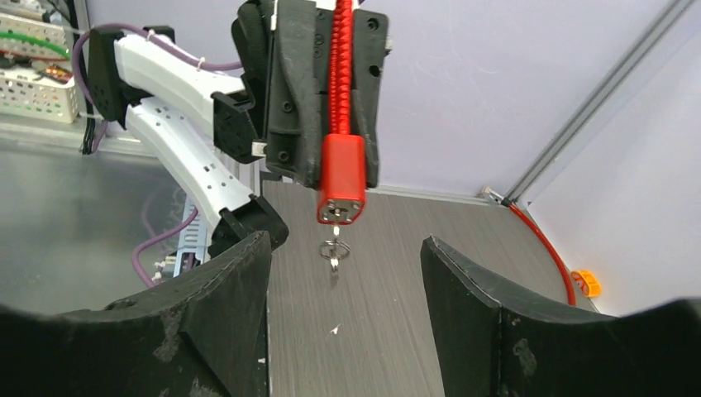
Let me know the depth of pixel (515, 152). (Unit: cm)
92.6 centimetres
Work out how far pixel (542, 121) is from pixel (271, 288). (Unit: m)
0.742 metres
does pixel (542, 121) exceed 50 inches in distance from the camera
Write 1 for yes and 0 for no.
0
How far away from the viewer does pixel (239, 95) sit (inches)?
14.0 inches
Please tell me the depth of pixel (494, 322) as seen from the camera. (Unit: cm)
7.2 centimetres
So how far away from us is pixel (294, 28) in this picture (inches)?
7.8 inches
